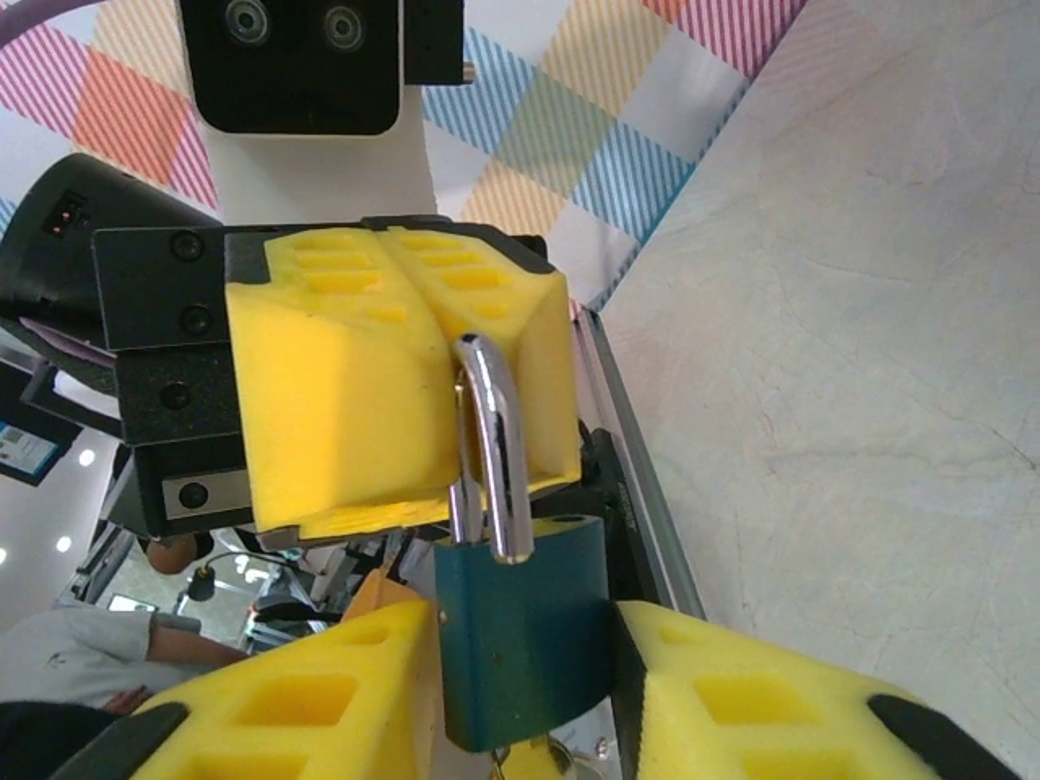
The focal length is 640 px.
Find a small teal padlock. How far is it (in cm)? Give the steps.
Location: (522, 593)
Edges: (509, 372), (532, 737)
Size in the image = √((532 − 509)² + (737 − 372)²) = 366 px
True size ≈ 4.4 cm
Distance from the camera = focal length × true size ÷ size in the image = 640 × 4.4 ÷ 366 = 7.7 cm
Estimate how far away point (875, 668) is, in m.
0.23
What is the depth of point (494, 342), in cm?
7.5
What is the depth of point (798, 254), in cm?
37.6
